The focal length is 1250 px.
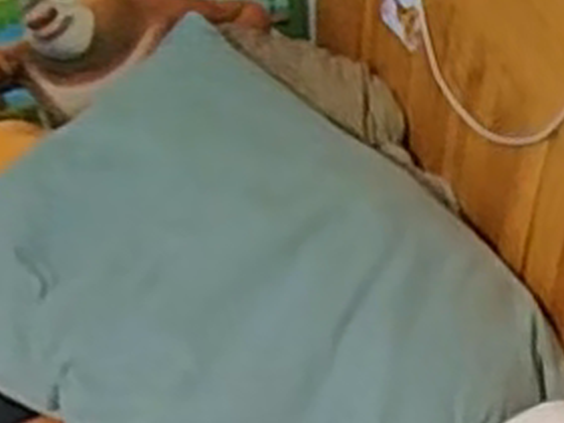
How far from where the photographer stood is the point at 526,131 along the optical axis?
1.013 meters

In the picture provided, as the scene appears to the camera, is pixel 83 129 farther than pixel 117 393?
Yes

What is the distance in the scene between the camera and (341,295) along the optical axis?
3.219 feet

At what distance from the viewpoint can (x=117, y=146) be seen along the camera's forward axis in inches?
45.38

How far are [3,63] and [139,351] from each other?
45.0 centimetres

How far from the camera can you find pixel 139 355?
1018 mm

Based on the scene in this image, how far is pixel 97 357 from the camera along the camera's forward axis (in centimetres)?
102.6

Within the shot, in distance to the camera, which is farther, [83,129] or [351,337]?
[83,129]

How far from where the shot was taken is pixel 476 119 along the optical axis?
1.070 meters

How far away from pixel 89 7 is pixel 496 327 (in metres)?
0.598

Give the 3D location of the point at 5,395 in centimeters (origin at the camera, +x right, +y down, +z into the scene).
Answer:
(-23.2, 15.7, 108.4)

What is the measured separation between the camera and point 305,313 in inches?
38.80

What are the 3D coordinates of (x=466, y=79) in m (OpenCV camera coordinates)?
(0.161, -0.115, 1.083)

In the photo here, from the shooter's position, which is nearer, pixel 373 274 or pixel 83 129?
pixel 373 274

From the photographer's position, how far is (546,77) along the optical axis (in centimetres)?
96.2

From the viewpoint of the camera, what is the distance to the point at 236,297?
102.6 centimetres

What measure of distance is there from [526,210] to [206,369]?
0.967 feet

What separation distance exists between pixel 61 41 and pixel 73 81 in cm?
5.0

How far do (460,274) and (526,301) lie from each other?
6.6 cm

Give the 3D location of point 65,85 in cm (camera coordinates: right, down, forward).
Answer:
(-22.8, -13.3, 138.1)

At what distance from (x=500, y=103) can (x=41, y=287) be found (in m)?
0.419
